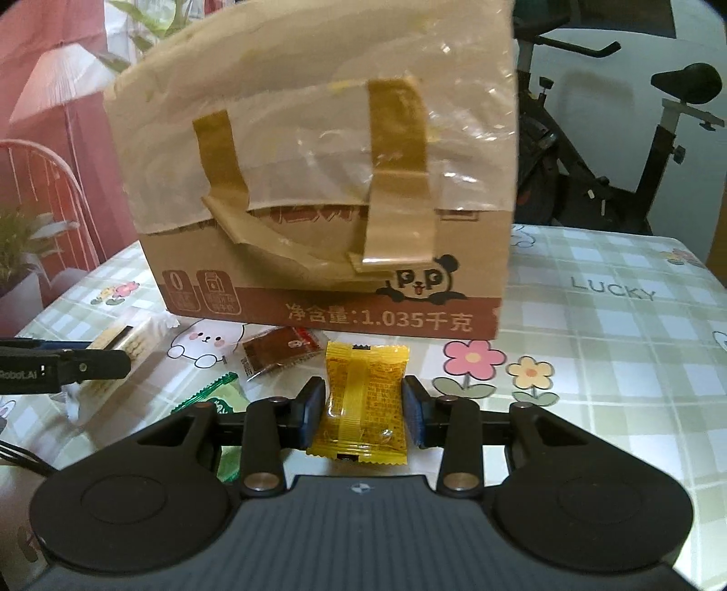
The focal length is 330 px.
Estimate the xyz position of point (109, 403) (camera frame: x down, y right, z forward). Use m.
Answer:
(0.079, -0.193, 0.200)

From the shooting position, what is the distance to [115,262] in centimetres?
45.0

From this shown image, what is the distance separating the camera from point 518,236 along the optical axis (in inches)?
13.58

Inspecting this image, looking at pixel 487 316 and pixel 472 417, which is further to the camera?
pixel 487 316

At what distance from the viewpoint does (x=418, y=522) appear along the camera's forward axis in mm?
46

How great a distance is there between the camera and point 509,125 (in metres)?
0.138

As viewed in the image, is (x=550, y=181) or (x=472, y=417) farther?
(x=550, y=181)

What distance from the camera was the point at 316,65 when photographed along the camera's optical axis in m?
0.139

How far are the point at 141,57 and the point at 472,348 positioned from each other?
0.995 ft

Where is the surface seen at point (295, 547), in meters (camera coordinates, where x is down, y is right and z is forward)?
(0.037, -0.010, 0.040)

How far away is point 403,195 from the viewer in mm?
159

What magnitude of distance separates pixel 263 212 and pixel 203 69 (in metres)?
0.099

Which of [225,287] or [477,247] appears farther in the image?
[225,287]

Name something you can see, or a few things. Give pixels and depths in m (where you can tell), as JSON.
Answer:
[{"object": "box", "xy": [327, 181], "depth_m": 0.176}, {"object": "exercise bike", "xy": [654, 165]}, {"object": "brown sachet", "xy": [277, 352], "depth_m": 0.227}, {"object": "checked tablecloth", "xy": [613, 345], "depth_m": 0.187}, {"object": "yellow snack packet", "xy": [363, 400], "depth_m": 0.133}]

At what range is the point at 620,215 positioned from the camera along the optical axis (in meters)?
0.788

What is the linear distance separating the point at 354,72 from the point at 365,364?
0.454ft

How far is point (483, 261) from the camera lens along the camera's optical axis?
18.2 centimetres

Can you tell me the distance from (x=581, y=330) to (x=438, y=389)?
119 millimetres
